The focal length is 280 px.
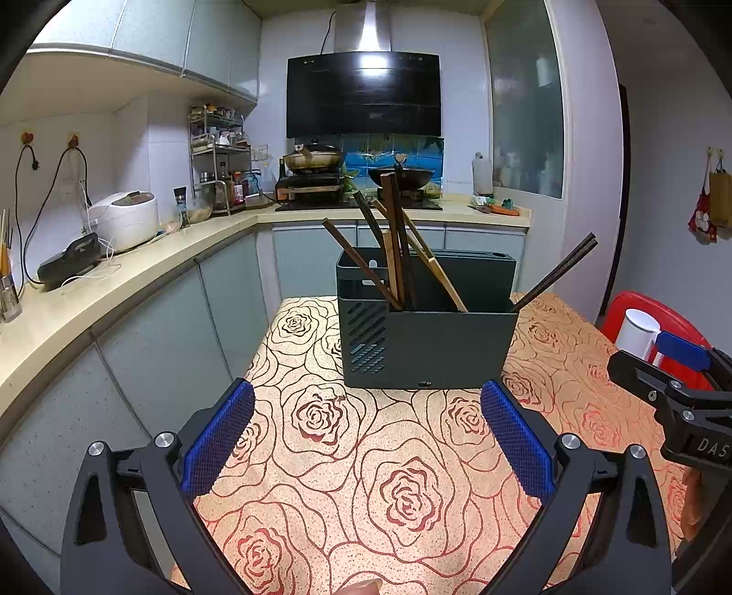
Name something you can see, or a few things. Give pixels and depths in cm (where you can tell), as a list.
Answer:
- rose-patterned table [348, 458]: 25.6 cm
- dark grey utensil holder [425, 339]: 31.0 cm
- kitchen counter [91, 292]
- rice cooker [124, 220]

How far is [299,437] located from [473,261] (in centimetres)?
27.9

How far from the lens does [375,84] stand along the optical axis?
1167mm

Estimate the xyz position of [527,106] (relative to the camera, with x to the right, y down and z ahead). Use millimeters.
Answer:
(729, -890, 880)

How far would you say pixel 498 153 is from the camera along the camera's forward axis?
129.5 centimetres

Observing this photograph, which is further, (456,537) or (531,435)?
(456,537)

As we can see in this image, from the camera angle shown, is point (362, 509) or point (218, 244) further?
point (218, 244)

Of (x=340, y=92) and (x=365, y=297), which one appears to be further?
(x=340, y=92)

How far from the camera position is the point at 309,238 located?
1142 mm

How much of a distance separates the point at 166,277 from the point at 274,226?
0.609 metres

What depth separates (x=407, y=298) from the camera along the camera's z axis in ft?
0.973

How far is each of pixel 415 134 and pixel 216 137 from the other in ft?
3.356

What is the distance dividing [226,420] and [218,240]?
888 millimetres

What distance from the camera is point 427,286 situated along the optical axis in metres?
0.327

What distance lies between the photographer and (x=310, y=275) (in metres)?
1.216

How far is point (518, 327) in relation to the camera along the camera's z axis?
0.472 m

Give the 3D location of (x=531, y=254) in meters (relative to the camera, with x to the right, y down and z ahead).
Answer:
(0.714, -0.213, 1.049)

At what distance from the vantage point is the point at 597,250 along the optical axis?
806mm
